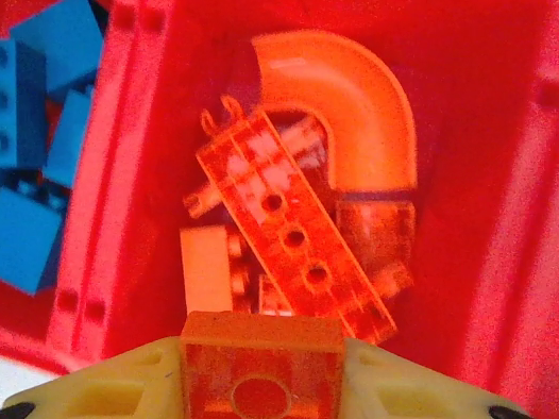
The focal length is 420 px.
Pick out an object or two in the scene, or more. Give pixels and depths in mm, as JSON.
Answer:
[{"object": "long bar", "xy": [289, 234], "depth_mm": 159}, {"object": "curved arch", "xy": [348, 115], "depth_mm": 161}, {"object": "square orange brick", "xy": [260, 397], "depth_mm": 84}]

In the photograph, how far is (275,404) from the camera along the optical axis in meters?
0.085

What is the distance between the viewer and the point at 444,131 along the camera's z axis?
178 mm

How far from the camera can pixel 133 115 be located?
12.1 cm

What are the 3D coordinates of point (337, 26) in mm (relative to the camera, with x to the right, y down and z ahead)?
(21, -68, 156)

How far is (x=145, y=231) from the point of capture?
13.6 cm

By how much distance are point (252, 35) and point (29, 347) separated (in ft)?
0.526

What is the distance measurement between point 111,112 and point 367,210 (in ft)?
0.340

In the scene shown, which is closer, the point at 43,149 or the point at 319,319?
the point at 319,319

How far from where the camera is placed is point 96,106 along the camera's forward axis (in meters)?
0.122

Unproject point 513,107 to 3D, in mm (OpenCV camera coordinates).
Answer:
(67, -29, 122)

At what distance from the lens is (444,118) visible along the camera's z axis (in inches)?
7.16

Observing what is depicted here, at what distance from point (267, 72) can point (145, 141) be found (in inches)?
2.81

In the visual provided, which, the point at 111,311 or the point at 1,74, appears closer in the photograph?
the point at 111,311

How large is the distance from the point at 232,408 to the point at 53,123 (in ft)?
0.497

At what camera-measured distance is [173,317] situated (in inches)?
7.34

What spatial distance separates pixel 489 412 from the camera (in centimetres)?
6.4
